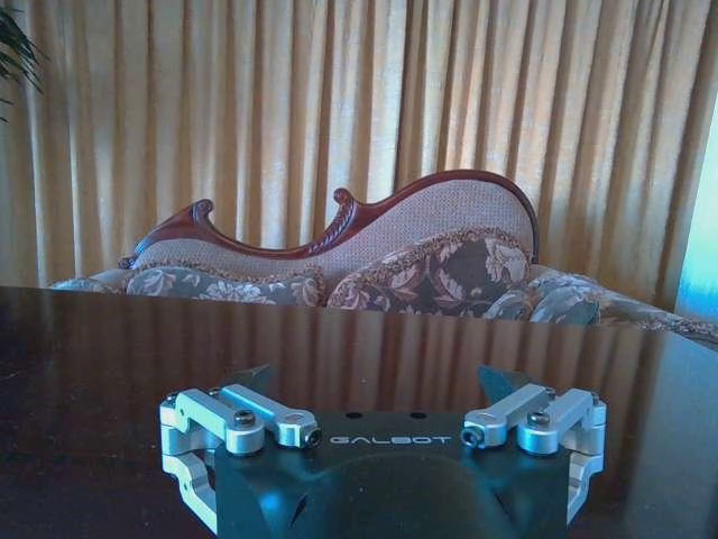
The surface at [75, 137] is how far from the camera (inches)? 88.7 in from the camera.
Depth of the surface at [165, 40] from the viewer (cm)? Maybe 216.8 cm.
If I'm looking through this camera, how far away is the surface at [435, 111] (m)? Looks like 2.235 m.
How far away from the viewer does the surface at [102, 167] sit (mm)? Close to 2289 mm.
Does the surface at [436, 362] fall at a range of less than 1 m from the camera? Yes
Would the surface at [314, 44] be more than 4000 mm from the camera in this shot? No
